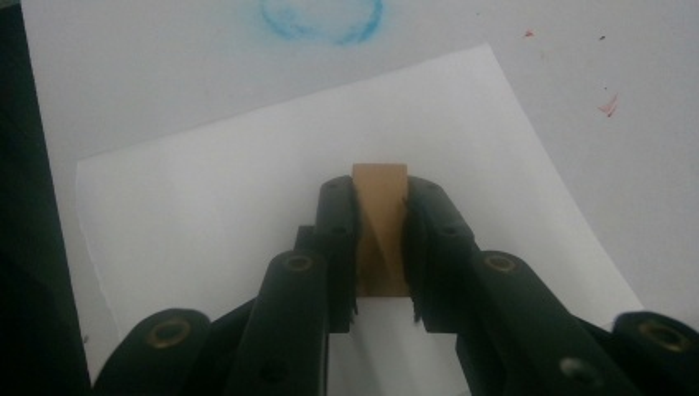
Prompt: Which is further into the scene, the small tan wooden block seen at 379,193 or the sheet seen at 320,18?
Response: the sheet

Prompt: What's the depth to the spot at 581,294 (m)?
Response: ~0.12 m

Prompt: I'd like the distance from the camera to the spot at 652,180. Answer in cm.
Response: ~13 cm

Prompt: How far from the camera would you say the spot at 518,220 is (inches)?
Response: ~5 in

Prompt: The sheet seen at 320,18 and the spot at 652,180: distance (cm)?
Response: ~14 cm

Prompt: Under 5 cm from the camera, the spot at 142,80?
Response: no

